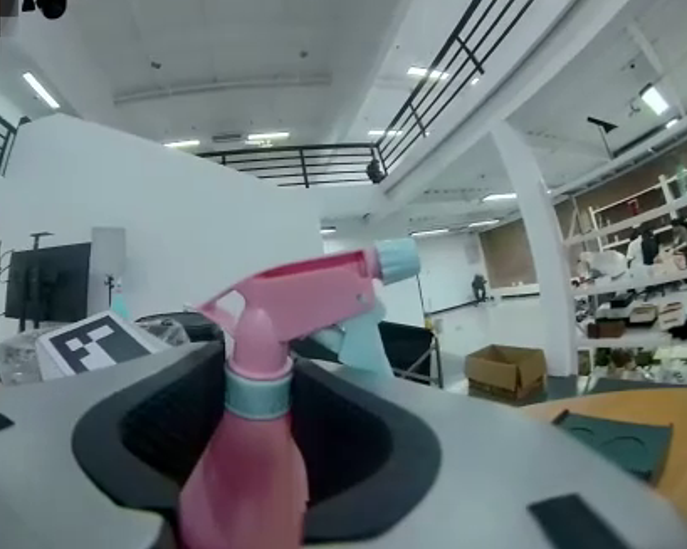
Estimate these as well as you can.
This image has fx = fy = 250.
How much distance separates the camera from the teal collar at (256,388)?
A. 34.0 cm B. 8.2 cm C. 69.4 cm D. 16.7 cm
B
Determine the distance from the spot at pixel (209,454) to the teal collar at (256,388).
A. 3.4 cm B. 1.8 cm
A
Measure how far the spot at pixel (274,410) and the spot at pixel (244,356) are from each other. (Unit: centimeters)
2.2 cm
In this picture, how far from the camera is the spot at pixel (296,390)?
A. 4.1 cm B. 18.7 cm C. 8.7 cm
C
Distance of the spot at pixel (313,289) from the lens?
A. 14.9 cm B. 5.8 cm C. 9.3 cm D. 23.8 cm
C
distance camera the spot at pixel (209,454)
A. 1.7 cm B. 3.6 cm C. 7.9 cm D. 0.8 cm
C
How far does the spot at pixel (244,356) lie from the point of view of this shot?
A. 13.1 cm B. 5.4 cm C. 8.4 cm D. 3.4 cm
C
